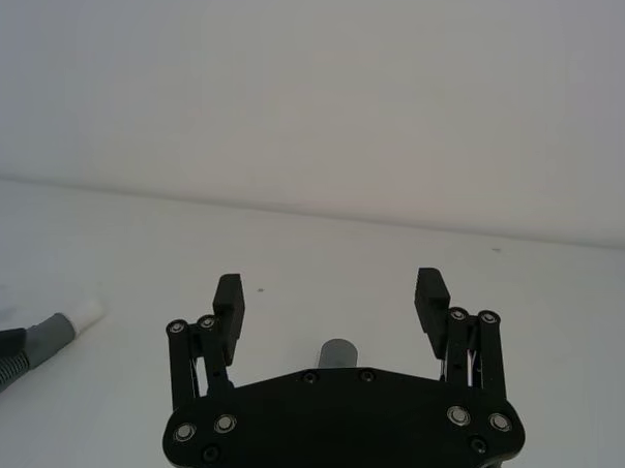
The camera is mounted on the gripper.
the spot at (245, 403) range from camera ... 10.4 cm
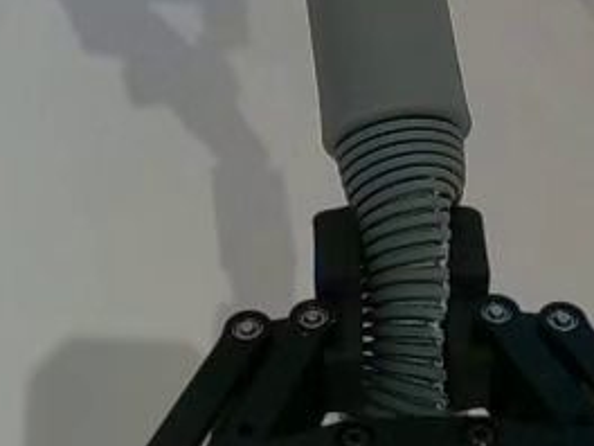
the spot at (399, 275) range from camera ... 15.6 cm
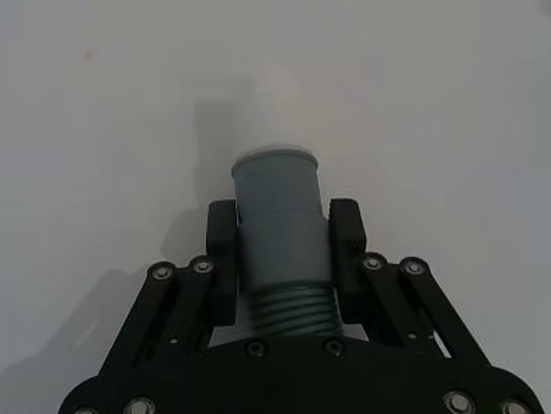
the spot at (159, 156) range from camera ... 18.0 cm
